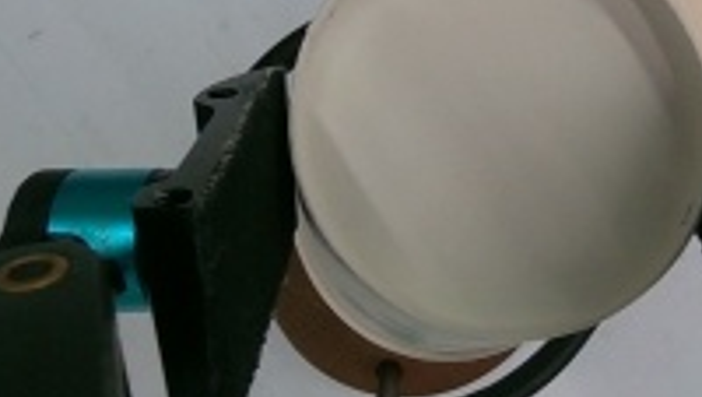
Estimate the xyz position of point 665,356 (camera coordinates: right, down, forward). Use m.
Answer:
(0.117, 0.059, 0.275)

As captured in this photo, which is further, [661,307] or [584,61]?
[661,307]

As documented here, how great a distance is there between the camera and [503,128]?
10.0cm

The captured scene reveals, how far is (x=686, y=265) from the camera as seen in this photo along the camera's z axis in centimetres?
27.9

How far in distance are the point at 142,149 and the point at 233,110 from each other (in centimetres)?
20.5

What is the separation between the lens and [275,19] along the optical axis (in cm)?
29.4

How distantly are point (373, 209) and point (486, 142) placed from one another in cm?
1.7

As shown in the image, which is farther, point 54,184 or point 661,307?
point 661,307

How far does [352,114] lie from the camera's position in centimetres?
10.1

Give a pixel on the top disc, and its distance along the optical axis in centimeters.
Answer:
(500,173), 9.9 centimeters

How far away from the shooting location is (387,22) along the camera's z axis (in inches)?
3.98

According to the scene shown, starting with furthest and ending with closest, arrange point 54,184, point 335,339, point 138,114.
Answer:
point 138,114 > point 335,339 > point 54,184

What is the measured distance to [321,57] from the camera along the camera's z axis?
0.101m

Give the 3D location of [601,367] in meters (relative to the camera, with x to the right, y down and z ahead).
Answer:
(0.093, 0.062, 0.275)

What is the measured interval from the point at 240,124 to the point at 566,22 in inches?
1.77

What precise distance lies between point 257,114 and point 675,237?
5.6cm

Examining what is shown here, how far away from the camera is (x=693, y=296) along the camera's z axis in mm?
277

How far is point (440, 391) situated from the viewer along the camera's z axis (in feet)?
0.884
